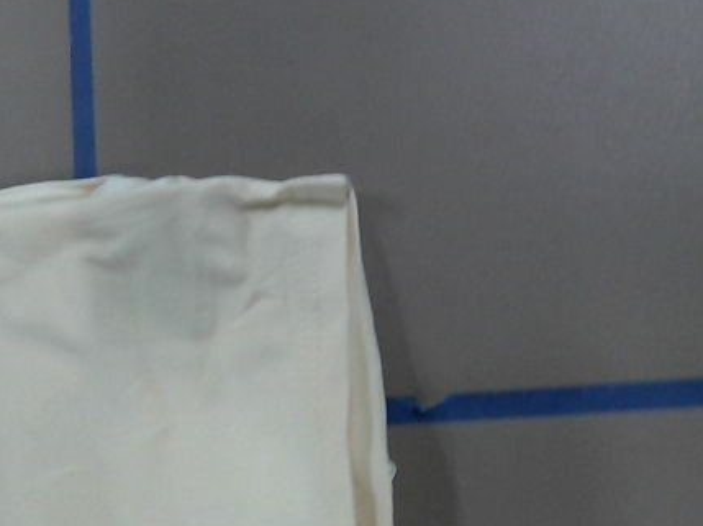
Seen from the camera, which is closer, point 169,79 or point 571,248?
point 571,248

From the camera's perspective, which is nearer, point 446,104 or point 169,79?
point 446,104

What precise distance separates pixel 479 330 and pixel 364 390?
0.046 m

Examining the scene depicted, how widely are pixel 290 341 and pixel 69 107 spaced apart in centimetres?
13.9

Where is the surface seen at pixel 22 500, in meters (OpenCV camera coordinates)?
(-0.125, 0.090, 0.288)

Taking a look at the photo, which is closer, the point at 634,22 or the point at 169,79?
the point at 634,22

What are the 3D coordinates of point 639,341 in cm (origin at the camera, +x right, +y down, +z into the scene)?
(9.8, 2.7, 25.4)

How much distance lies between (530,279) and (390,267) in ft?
0.164

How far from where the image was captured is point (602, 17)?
272 mm

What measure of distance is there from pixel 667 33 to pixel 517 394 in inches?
5.41

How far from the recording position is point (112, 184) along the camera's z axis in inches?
12.06

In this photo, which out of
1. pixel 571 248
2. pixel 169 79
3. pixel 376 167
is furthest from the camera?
pixel 169 79

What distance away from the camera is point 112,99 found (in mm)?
314

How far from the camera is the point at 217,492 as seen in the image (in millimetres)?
275

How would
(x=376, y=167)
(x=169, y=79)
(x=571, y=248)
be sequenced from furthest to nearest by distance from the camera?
1. (x=169, y=79)
2. (x=376, y=167)
3. (x=571, y=248)

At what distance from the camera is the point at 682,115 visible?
261mm

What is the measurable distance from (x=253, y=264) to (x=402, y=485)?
0.323 ft

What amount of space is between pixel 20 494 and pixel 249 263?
0.406 feet

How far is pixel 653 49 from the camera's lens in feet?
0.875

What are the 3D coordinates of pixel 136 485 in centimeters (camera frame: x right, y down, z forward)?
(-8.0, 8.3, 28.2)

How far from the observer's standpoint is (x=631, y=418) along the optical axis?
0.252 metres

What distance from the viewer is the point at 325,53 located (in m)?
0.295

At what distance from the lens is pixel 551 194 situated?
26.8cm
